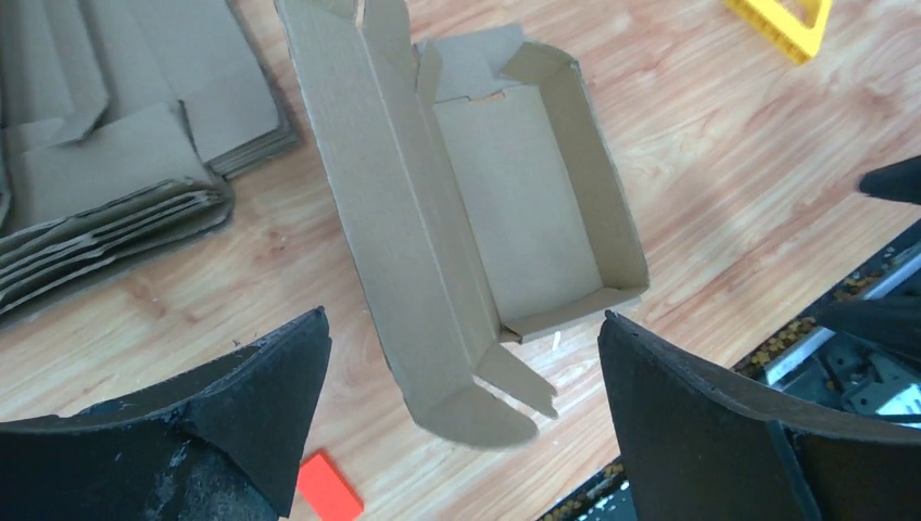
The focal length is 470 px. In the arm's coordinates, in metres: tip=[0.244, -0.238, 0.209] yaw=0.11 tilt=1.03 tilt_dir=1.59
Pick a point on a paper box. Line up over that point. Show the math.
Paper box: pixel (484, 212)
Spot straight below the gripper: (421, 322)
Offset right in the image: about 0.046 m
Offset up in the image: about 0.086 m
Image right, in the arm's axes = (cos(yaw), sin(yaw)) = (cos(0.11), sin(0.11)) = (0.994, 0.110)
Image up, in the arm's axes = (-sin(yaw), cos(yaw)) = (-0.110, 0.994)
Move = offset right * image right + offset up * image up = 0.046 * (0.994, 0.110) + 0.086 * (-0.110, 0.994) = (0.036, 0.091) m
Goal = tip + move = (0.244, -0.238) + (0.036, 0.091) = (0.280, -0.147) m
Length of the move = sqrt(0.036^2 + 0.091^2) = 0.098 m
Lined up before the move (within 0.02 m)? 0.098 >= 0.02, so no
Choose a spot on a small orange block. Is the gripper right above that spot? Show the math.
Small orange block: pixel (333, 499)
Spot straight below the gripper: (421, 322)
Offset right in the image: about -0.055 m
Offset up in the image: about -0.119 m
Image right, in the arm's axes = (cos(yaw), sin(yaw)) = (cos(0.11), sin(0.11)) = (0.994, 0.110)
Image up, in the arm's axes = (-sin(yaw), cos(yaw)) = (-0.110, 0.994)
Move = offset right * image right + offset up * image up = -0.055 * (0.994, 0.110) + (-0.119) * (-0.110, 0.994) = (-0.042, -0.124) m
Goal = tip + move = (0.244, -0.238) + (-0.042, -0.124) = (0.202, -0.362) m
Length of the move = sqrt((-0.042)^2 + (-0.124)^2) = 0.131 m
Lined up (within 0.02 m)? 0.131 >= 0.02, so no
